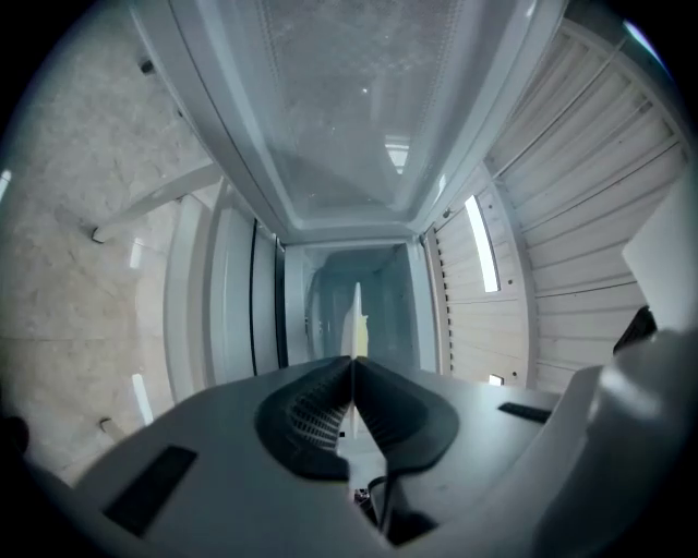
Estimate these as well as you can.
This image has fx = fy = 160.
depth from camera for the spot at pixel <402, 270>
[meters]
about 0.25 metres
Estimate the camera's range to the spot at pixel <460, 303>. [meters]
about 2.39 metres
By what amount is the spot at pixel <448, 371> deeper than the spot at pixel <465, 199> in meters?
about 0.49 metres
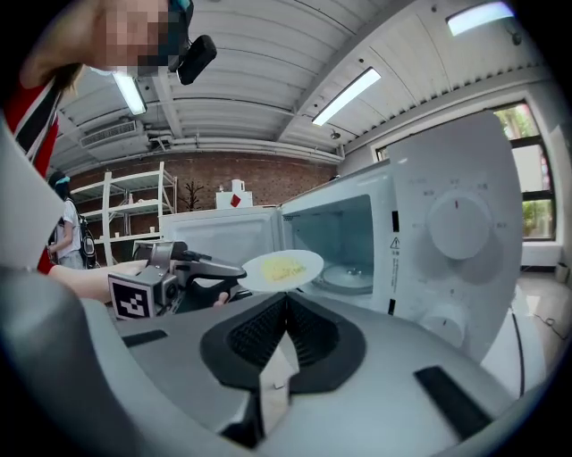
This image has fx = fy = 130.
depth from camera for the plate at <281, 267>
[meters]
about 0.20 metres
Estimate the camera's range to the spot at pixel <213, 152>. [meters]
about 2.18 metres
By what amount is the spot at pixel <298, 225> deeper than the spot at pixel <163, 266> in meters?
about 0.26 metres
